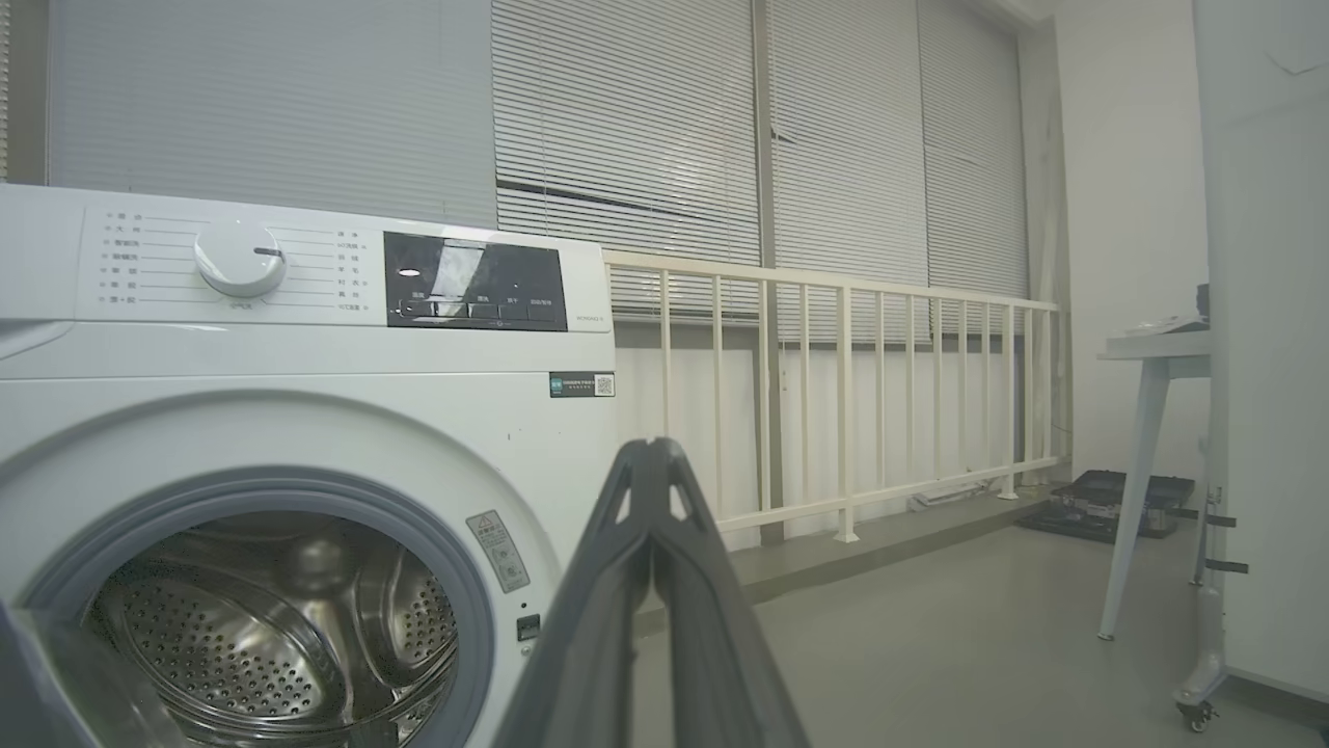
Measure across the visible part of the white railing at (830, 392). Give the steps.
Real size ~ 77.6 cm
Edges: (818, 514), (843, 275)
Size in pixels = sqrt((843 - 818)**2 + (514 - 275)**2) = 240 px
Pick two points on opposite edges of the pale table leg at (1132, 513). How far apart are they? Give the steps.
Real size ~ 66.3 cm
Edges: (1112, 637), (1158, 359)
Size in pixels = sqrt((1158 - 1112)**2 + (637 - 359)**2) = 282 px
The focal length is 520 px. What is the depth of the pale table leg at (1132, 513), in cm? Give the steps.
Depth = focal length * real size / size in pixels = 520 * 66.3 / 282 = 122.3 cm
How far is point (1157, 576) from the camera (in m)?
1.50
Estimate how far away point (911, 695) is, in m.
1.05
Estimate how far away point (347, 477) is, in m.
0.40
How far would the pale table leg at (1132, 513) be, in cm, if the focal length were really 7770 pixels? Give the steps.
Depth = focal length * real size / size in pixels = 7770 * 66.3 / 282 = 1826.8 cm
